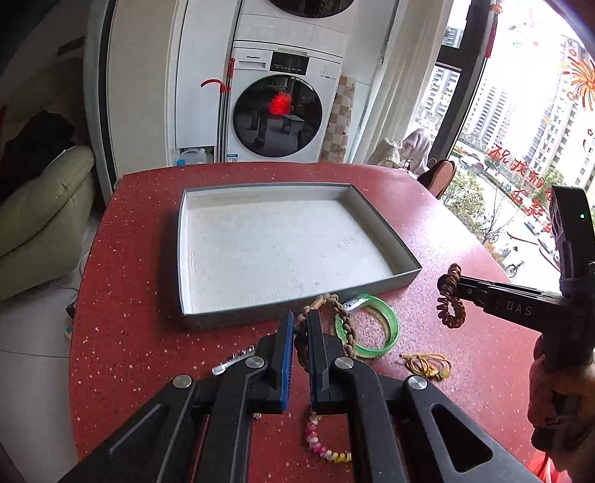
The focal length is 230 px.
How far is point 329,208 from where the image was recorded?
15.71 inches

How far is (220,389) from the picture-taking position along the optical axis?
0.190ft

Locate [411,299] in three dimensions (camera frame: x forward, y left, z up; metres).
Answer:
(0.285, -0.154, -0.077)

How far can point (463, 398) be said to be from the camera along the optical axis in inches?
7.07

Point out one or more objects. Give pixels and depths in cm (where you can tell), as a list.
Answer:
- beige braided rope bracelet [345,320]
- silver clip [233,361]
- grey tray [389,228]: 33.9 cm
- green bangle [393,331]

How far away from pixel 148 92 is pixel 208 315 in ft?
2.96

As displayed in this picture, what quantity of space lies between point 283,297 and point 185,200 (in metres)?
0.20

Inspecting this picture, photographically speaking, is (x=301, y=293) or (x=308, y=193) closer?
(x=301, y=293)

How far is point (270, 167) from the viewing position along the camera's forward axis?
48.7 centimetres

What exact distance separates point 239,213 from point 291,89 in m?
1.04

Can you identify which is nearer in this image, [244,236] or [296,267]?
[296,267]

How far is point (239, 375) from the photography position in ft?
0.21

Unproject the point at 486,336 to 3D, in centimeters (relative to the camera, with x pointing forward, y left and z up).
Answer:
(25.2, -29.1, -14.0)

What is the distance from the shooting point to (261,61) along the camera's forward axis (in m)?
0.89

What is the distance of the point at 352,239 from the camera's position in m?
0.34

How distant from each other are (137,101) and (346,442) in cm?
108.0

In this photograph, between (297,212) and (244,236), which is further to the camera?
(297,212)

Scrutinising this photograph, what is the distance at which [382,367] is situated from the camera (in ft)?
0.68
